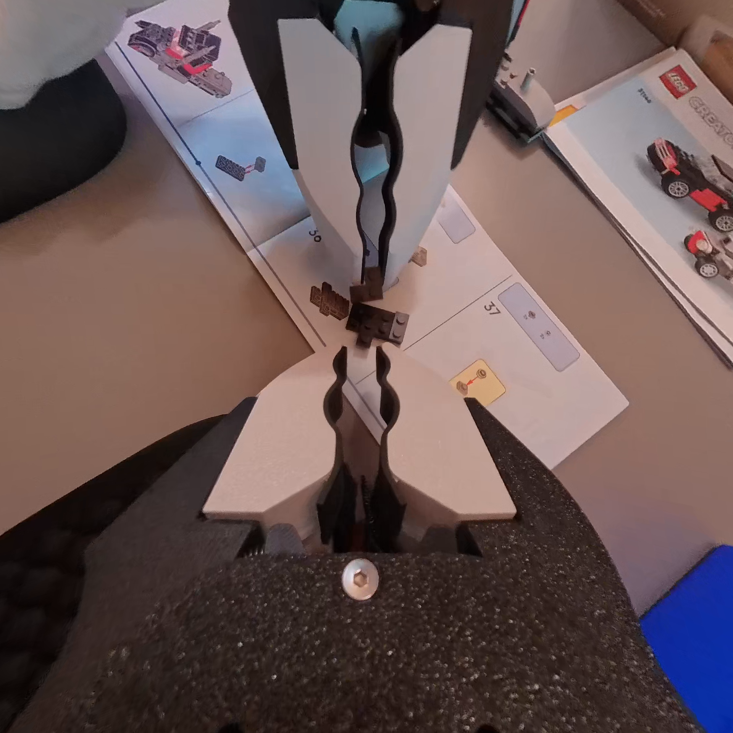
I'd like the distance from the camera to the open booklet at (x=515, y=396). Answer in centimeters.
17.0 cm.

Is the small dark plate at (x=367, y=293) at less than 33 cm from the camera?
Yes.

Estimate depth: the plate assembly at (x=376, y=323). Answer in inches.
6.7 in.

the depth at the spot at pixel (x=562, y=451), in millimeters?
165 mm.

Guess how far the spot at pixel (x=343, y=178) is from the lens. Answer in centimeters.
12.3 cm.

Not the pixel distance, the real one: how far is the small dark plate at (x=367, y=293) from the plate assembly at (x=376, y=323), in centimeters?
2.1 cm.

